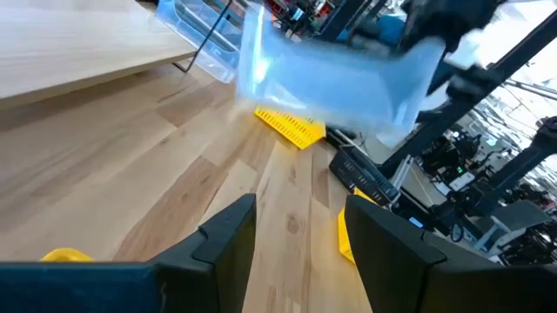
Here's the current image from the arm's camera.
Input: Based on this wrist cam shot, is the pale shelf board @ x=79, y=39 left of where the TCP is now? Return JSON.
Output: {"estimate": true}
